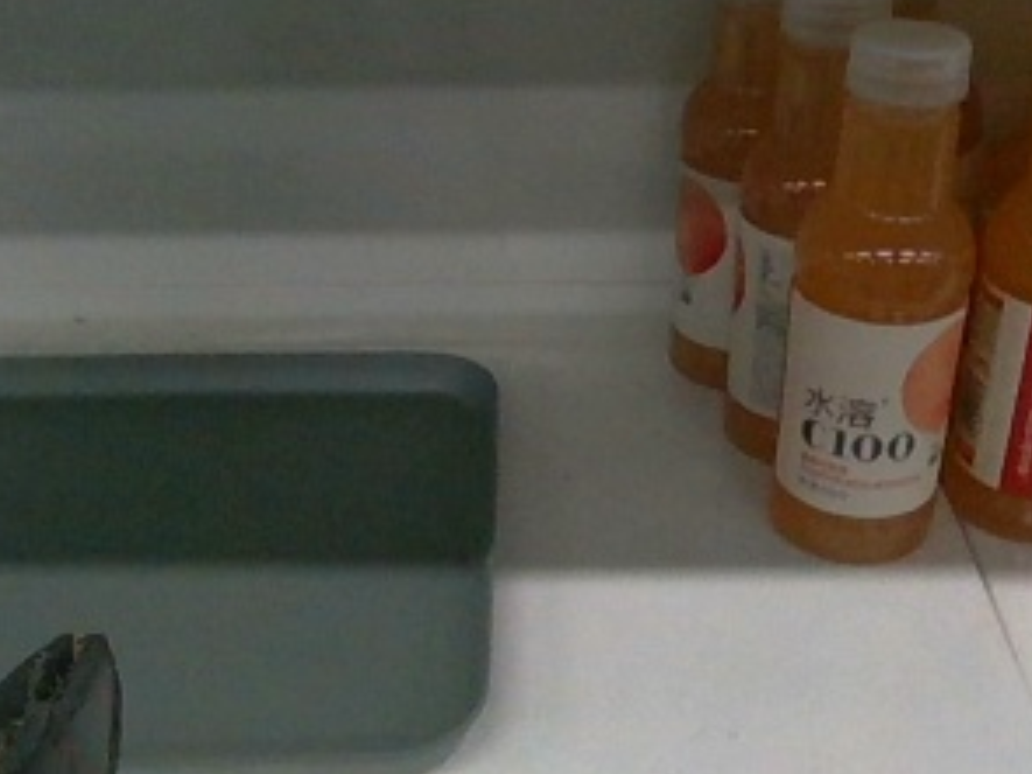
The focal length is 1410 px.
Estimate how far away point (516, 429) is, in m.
0.615
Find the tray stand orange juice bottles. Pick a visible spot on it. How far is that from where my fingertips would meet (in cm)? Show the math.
Where the fingertips would meet: at (670, 676), depth: about 10.1 cm
Tray stand orange juice bottles: at (872, 334), depth: about 49.5 cm
Forward = object depth - fingertip depth = 49.5 - 10.1 = 39.4 cm
Right of the fingertips: about 10.6 cm
Down from the fingertips: about -3.1 cm
Distance = sqrt(forward^2 + right^2 + down^2) = sqrt(39.4^2 + 10.6^2 + (-3.1)^2) = 40.9 cm
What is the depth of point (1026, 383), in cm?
51.6
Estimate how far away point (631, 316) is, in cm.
70.3
